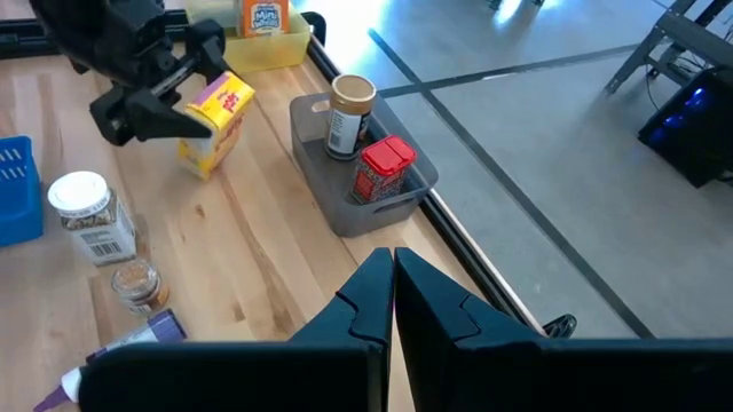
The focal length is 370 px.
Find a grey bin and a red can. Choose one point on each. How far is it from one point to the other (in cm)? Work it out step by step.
Grey bin: pixel (355, 218), depth ~ 44.5 cm
Red can: pixel (387, 156), depth ~ 46.6 cm
Gap in the image plane ~ 8.6 cm
Depth gap = 46.6 - 44.5 = 2.1 cm
Total distance = sqrt(gap in the image plane**2 + depth gap**2) = sqrt(8.6**2 + 2.1**2) = 8.9 cm
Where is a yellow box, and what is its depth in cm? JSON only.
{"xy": [218, 108], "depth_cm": 39.1}
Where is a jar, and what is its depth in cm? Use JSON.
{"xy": [139, 285], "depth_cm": 34.4}
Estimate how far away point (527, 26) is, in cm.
303.7
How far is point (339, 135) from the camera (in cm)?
51.6
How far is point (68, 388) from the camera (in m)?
0.31
